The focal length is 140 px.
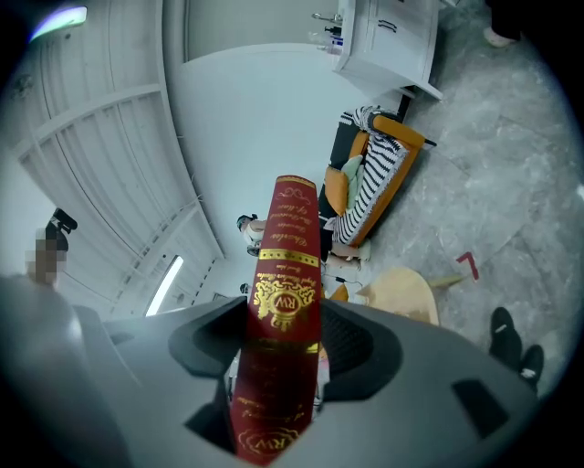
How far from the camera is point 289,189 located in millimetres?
112

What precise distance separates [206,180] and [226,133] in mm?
876

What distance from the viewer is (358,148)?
1055 millimetres

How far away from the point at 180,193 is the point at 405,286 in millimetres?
2852

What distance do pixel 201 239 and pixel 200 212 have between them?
0.768 metres

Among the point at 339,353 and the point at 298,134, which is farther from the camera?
the point at 298,134

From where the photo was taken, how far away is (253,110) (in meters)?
1.165

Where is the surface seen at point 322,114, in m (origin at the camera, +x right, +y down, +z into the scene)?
(0.368, -1.185, 1.096)

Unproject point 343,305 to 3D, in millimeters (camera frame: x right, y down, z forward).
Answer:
(34, 42, 72)

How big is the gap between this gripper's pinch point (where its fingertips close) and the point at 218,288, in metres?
3.773

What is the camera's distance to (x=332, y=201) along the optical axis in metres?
1.270

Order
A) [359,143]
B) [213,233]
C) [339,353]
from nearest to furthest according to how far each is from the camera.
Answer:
[339,353] → [359,143] → [213,233]

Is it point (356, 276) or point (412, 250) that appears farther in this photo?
point (356, 276)

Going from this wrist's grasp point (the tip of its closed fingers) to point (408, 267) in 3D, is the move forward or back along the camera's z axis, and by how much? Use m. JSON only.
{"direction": "forward", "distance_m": 0.713}

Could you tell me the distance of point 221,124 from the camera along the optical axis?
1.311 m

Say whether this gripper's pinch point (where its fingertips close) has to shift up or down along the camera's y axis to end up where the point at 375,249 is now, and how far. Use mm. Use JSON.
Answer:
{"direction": "down", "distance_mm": 103}

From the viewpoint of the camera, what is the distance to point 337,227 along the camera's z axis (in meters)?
1.638

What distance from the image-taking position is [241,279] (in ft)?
11.264

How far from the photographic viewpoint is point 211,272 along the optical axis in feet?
11.153

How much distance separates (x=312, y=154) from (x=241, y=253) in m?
2.891

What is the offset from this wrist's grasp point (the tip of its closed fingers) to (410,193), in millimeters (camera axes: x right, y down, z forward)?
(1045, -396, 792)

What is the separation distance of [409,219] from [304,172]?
48.99 inches

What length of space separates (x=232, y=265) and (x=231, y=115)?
335.7 cm

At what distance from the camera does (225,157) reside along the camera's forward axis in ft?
5.420

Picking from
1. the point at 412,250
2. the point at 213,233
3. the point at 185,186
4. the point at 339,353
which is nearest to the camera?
the point at 339,353

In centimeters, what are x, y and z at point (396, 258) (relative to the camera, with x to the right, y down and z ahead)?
(93.5, 20.0, 97.7)

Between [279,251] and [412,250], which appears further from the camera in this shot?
[412,250]
